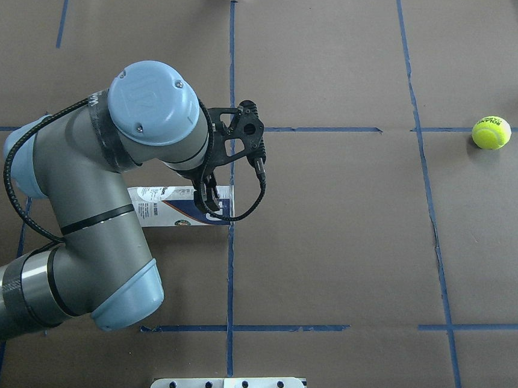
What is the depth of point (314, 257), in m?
0.801
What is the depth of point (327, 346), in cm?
74.7
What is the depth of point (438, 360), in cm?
73.9
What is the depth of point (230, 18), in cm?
100.4
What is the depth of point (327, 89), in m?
0.937
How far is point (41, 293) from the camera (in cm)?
40.5
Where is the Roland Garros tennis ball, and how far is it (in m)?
(489, 132), 0.837 m
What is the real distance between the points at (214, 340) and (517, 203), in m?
0.653
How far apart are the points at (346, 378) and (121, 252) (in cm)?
51.7
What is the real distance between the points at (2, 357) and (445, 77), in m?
1.051
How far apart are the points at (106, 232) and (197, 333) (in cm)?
42.1
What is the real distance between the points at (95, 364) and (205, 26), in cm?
74.9
